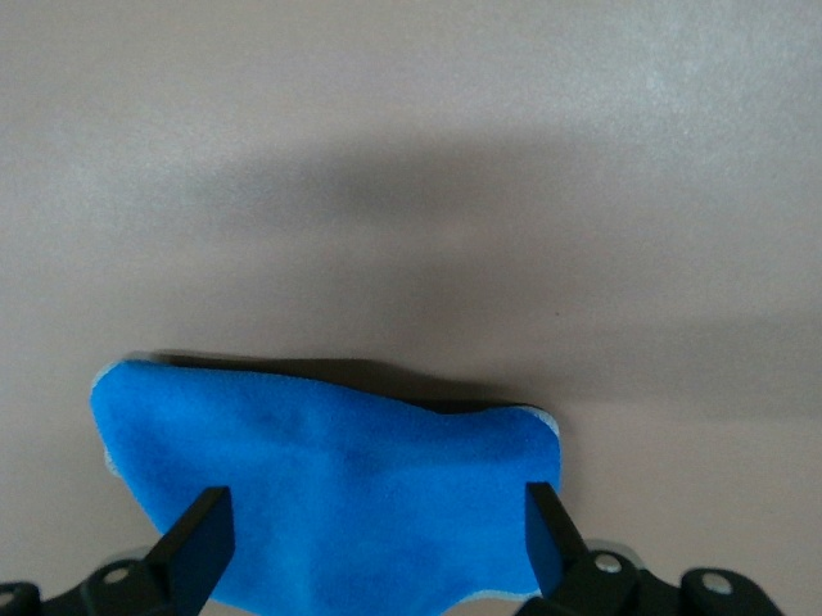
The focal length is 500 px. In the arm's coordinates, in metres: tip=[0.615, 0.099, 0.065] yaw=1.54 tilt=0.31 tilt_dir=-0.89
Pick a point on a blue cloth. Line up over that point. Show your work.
Blue cloth: pixel (380, 506)
Spot straight below the gripper: (412, 421)
Error right in the image ≈ -0.015 m
Error up in the image ≈ -0.043 m
Image right, in the arm's axes = (cos(yaw), sin(yaw)) = (cos(1.54), sin(1.54)) = (0.031, 1.000)
Image up, in the arm's axes = (-sin(yaw), cos(yaw)) = (-1.000, 0.031)
Move = error right · image right + error up · image up = -0.015 · (0.031, 1.000) + (-0.043) · (-1.000, 0.031) = (0.043, -0.016) m
Goal = tip + move = (0.615, 0.099) + (0.043, -0.016) = (0.658, 0.083) m
Distance to move = √(0.043² + (-0.016)²) = 0.046 m
Lined up before the move (within 0.02 m)? 0.046 ≥ 0.02, so no
